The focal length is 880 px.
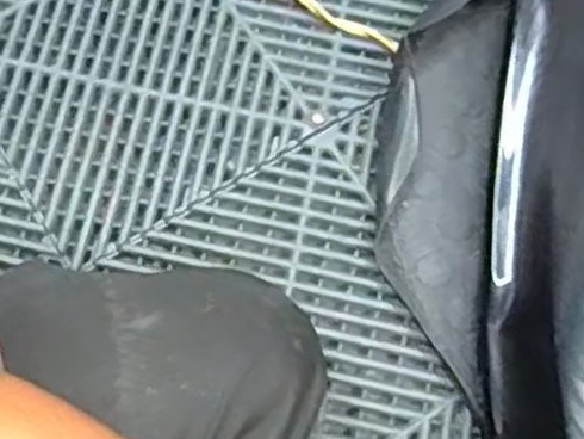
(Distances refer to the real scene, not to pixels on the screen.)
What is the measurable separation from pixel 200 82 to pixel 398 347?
0.760ft

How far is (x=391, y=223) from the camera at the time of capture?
594mm

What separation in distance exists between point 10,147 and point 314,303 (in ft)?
0.775

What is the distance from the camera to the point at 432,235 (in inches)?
23.83

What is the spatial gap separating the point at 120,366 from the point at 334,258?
217 mm

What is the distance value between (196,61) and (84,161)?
11.2 centimetres

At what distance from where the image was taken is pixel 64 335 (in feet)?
1.412

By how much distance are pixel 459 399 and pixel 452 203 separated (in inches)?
5.12

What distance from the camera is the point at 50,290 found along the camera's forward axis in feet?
1.459

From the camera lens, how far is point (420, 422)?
0.573 meters

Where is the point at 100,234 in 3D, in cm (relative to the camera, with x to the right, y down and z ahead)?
(-12.9, 1.0, 59.0)

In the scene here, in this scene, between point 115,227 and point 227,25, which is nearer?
point 115,227

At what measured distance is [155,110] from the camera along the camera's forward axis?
2.036 ft

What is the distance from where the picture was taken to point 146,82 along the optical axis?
24.65 inches

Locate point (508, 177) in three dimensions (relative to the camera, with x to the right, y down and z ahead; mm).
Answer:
(138, -28, 576)

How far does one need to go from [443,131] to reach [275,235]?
141 mm

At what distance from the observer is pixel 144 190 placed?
1.974 ft

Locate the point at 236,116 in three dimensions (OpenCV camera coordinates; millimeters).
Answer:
(-40, -74, 628)

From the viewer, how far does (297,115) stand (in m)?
0.632
